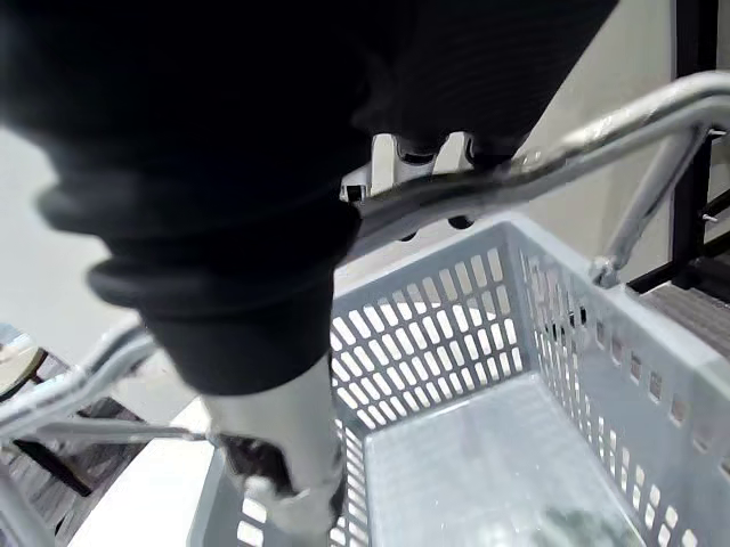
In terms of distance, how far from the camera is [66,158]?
0.163 ft

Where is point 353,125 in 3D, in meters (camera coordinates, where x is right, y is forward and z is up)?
(0.000, 0.061, 0.029)

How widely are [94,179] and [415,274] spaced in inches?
11.21

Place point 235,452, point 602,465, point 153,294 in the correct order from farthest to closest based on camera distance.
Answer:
point 602,465 → point 235,452 → point 153,294

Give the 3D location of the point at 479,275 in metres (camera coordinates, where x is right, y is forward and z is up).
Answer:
(0.126, 0.350, 0.012)

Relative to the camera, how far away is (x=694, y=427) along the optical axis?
0.527 ft

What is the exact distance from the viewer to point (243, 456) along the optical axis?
0.287ft

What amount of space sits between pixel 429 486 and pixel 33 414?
31.5cm

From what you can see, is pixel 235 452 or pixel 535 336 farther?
pixel 535 336

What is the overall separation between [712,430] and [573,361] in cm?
12.4

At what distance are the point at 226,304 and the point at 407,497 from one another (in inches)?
13.59

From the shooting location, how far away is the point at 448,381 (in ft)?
1.216

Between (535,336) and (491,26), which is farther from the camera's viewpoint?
(535,336)

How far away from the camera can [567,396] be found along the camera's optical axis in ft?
1.018

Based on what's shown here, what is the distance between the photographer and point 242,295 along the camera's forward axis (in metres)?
0.062

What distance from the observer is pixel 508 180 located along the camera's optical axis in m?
0.113

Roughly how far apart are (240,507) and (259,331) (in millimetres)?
236

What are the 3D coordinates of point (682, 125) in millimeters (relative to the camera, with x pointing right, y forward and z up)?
(106, 110, 52)

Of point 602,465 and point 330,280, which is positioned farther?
point 602,465

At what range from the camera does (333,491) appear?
11.2 centimetres

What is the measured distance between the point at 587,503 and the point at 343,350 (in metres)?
0.234

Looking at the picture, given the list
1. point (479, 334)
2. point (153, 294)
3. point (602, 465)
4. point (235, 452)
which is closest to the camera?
point (153, 294)

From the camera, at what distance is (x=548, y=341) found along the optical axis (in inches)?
12.16
